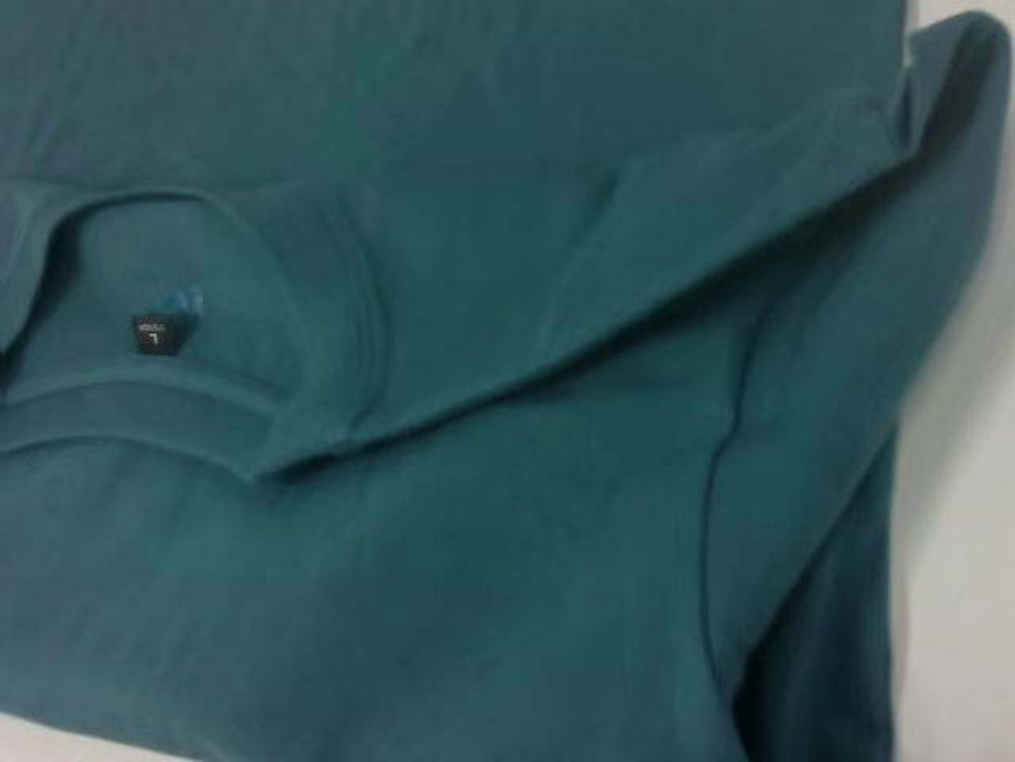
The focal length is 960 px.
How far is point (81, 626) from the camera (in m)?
0.30
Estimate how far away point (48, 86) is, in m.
0.43
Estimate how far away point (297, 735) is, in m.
0.26
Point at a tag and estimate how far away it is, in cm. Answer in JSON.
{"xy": [156, 329], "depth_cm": 33.7}
